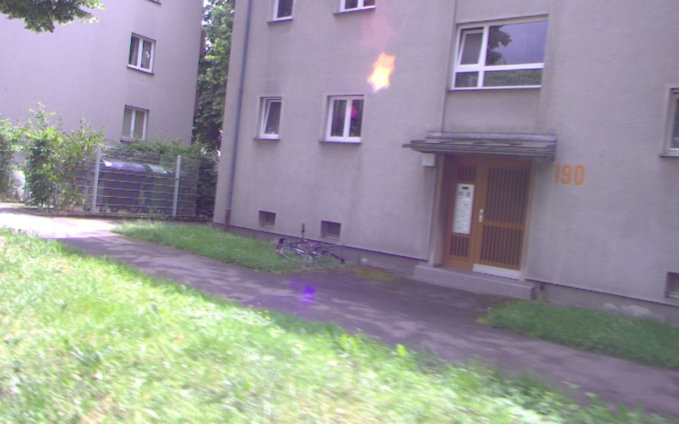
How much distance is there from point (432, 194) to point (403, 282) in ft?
5.86

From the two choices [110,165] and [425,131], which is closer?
[425,131]

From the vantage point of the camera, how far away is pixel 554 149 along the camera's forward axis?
29.6ft

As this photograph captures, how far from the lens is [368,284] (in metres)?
9.07

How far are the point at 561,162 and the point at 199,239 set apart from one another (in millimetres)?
6917

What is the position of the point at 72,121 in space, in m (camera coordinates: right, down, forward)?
(-9.52, -3.12, 18.90)

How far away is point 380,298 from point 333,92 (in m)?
5.35

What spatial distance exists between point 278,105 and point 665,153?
336 inches

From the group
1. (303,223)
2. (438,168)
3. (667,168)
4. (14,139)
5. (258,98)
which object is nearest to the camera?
(667,168)

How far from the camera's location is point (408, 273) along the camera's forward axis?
1069 cm

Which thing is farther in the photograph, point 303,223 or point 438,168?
point 303,223

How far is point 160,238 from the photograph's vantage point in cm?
1061

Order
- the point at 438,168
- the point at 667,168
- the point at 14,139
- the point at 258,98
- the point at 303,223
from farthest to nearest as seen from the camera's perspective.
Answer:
the point at 14,139 > the point at 258,98 > the point at 303,223 > the point at 438,168 > the point at 667,168

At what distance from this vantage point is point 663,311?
8293 mm

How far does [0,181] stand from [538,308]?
1388cm

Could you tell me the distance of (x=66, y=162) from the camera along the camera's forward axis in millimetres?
12440

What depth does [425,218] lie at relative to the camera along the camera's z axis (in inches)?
412

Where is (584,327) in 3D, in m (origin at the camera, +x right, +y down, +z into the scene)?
(3.18, 1.43, 7.14)

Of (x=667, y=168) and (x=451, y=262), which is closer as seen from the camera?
(x=667, y=168)

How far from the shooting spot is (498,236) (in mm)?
10173

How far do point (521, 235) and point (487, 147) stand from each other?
187 cm

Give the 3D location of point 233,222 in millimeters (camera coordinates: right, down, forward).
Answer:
(-2664, 235, 13429)

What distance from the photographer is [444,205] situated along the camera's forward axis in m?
10.5
